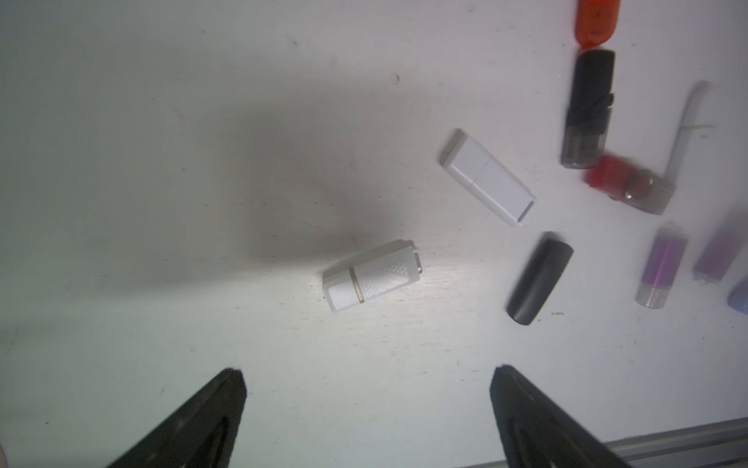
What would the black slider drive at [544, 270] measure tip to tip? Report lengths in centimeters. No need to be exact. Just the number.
5
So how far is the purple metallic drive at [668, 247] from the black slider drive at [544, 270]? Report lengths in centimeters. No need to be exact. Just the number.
9
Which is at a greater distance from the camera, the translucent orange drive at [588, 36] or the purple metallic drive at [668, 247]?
purple metallic drive
